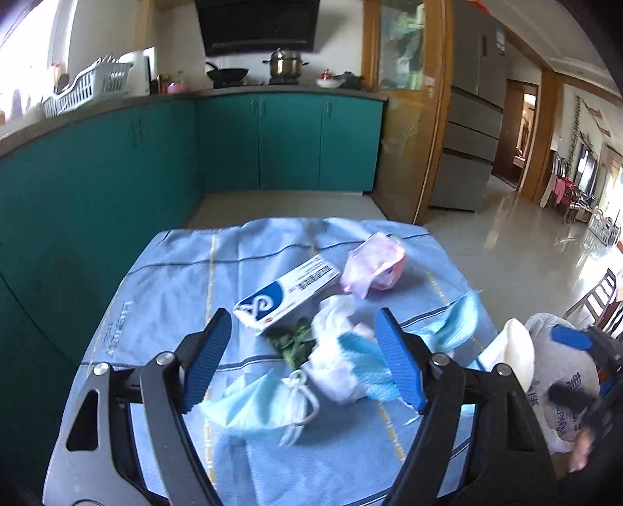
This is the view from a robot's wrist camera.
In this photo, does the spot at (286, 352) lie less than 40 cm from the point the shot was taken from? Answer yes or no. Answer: yes
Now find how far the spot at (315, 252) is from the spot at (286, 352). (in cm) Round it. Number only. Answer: 18
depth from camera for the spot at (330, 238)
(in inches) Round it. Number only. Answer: 15
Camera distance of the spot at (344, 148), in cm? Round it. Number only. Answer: 154
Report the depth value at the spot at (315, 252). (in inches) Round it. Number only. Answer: 14
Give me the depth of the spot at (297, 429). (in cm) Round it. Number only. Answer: 13
